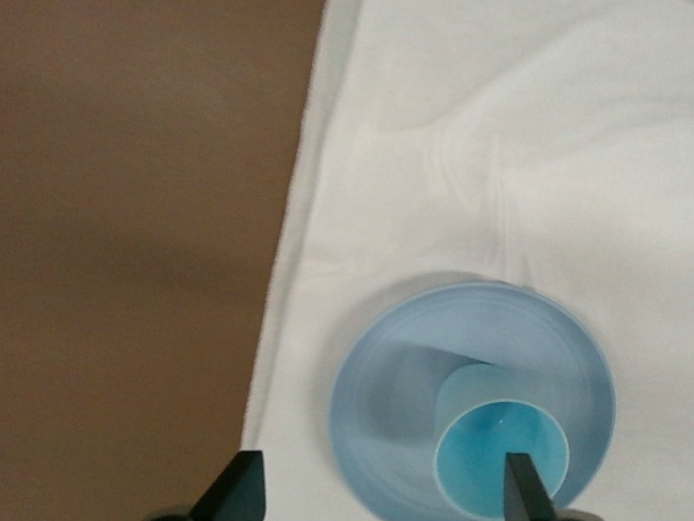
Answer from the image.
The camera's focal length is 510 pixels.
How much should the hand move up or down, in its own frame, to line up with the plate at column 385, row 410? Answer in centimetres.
3.6 down
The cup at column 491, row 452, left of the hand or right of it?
right
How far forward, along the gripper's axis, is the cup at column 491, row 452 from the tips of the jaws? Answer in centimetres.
18.1
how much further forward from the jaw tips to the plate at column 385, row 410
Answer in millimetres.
197
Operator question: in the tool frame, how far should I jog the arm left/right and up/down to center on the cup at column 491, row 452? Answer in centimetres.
6.2 right, 6.0 down
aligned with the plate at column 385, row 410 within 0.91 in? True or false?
False.
